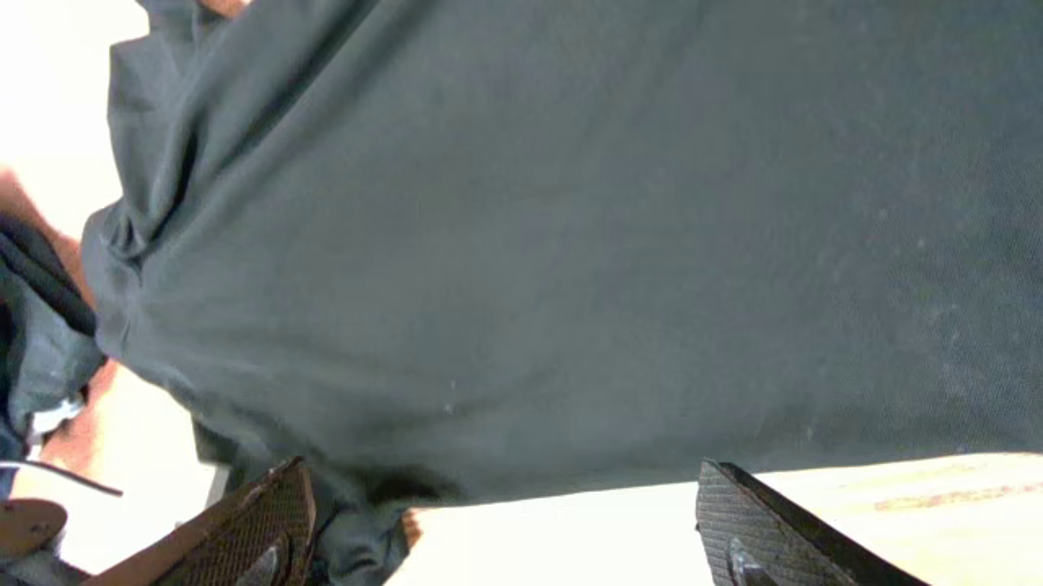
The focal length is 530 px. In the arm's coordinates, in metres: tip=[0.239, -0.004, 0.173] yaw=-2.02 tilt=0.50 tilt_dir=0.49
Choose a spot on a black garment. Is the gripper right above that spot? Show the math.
Black garment: pixel (530, 246)
Where the gripper would land: (670, 315)
Error right in the picture: about -0.076 m
Error up in the picture: about 0.032 m
Picture right, in the arm's axes = (cos(yaw), sin(yaw)) = (cos(-2.02), sin(-2.02)) = (-0.434, -0.901)
Picture up, in the arm's axes = (-sin(yaw), cos(yaw)) = (0.901, -0.434)
Move = error right * picture right + error up * picture up = -0.076 * (-0.434, -0.901) + 0.032 * (0.901, -0.434) = (0.062, 0.055) m
Goal = tip + move = (0.239, -0.004) + (0.062, 0.055) = (0.301, 0.051) m
Distance to move = sqrt(0.062^2 + 0.055^2) = 0.083 m
Lined up (within 0.02 m)? 0.083 >= 0.02, so no
